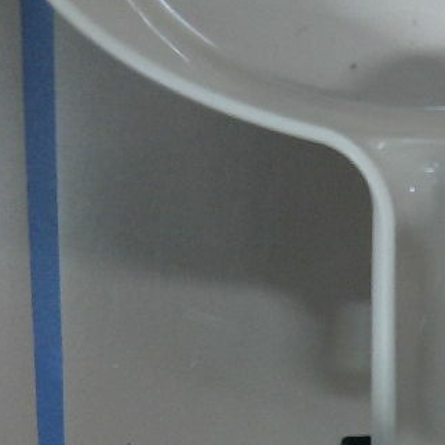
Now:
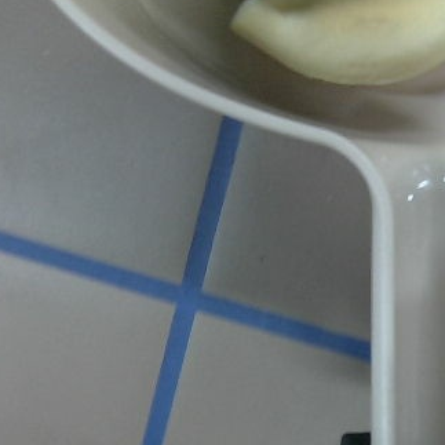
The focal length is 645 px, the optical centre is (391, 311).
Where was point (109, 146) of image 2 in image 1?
out of view
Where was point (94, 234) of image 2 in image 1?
out of view
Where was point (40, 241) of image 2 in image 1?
out of view
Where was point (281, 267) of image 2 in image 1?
out of view
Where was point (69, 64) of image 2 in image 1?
out of view
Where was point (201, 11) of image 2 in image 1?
out of view
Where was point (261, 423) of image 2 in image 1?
out of view
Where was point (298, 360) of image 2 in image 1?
out of view
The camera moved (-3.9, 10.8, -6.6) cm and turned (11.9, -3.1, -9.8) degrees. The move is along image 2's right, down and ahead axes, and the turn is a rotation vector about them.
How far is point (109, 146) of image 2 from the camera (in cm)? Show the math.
In image 1: out of view, so can't triangulate
Depth ≈ 29.4 cm
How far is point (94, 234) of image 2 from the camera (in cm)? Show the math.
In image 1: out of view, so can't triangulate
Depth ≈ 29.8 cm
